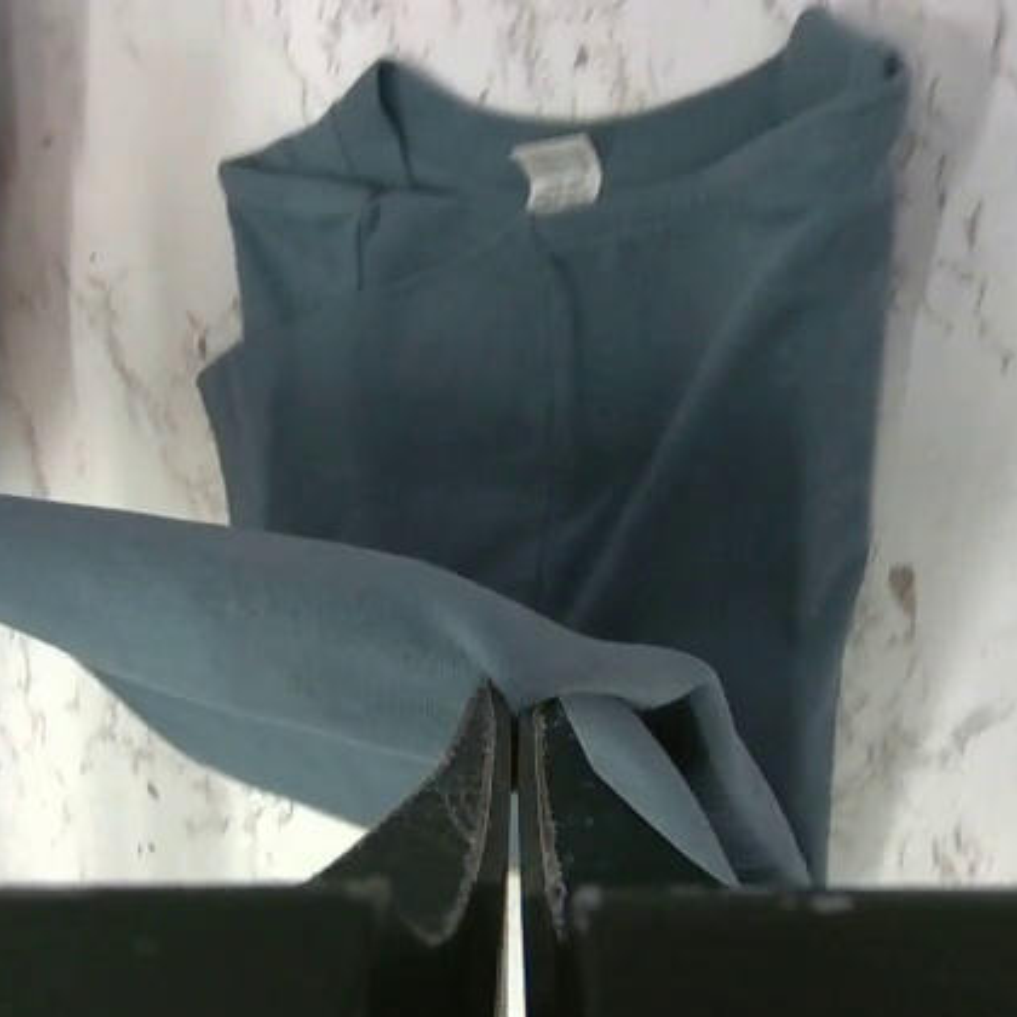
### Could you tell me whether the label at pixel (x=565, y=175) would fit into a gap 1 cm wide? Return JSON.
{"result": false}

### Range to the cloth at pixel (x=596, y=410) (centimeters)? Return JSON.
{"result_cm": 29.2}

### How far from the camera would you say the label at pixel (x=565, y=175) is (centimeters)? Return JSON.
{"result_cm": 28.5}

